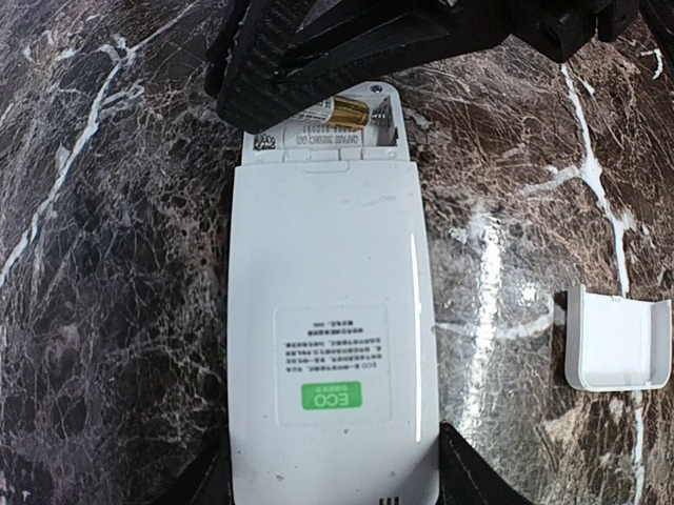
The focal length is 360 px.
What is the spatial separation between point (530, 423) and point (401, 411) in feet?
0.178

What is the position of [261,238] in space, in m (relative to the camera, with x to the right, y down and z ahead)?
(-0.018, -0.004, 0.096)

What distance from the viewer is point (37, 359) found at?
99mm

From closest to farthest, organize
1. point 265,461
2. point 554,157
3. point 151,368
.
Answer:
point 265,461 → point 151,368 → point 554,157

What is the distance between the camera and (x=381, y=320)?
0.294 ft

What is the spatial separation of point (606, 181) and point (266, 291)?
0.486ft

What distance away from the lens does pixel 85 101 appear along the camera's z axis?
129mm

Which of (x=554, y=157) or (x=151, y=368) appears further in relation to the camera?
(x=554, y=157)

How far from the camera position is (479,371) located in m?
0.104

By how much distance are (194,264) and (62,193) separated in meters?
0.070

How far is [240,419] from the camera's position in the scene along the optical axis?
0.271ft

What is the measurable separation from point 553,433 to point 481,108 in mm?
127

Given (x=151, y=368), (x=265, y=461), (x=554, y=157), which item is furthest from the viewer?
(x=554, y=157)

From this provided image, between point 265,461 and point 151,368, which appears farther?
point 151,368

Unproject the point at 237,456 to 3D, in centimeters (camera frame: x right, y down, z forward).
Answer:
(-2.3, 5.1, 8.0)

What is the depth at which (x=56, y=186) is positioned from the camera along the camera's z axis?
0.386ft

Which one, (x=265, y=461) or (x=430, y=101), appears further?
(x=430, y=101)

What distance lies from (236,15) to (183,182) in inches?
2.42

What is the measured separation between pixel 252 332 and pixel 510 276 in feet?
0.280

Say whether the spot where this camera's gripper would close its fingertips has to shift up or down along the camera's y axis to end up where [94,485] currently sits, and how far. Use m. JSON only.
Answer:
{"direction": "down", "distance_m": 0.026}

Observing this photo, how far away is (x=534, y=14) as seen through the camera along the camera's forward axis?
62 mm

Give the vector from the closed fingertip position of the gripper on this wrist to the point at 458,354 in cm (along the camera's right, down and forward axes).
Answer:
(3.8, -2.3, 1.3)

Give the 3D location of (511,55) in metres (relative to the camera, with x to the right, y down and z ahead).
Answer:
(0.089, -0.096, 0.141)

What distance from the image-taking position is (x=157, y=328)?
105mm

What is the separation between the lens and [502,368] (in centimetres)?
10.4

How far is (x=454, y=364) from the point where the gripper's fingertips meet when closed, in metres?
0.043

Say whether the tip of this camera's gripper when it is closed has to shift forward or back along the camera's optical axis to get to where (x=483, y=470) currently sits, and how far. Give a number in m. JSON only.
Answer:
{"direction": "back", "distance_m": 0.027}
